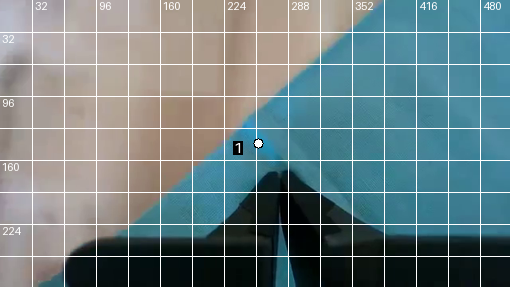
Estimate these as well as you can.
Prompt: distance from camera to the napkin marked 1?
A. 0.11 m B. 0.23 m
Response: A.

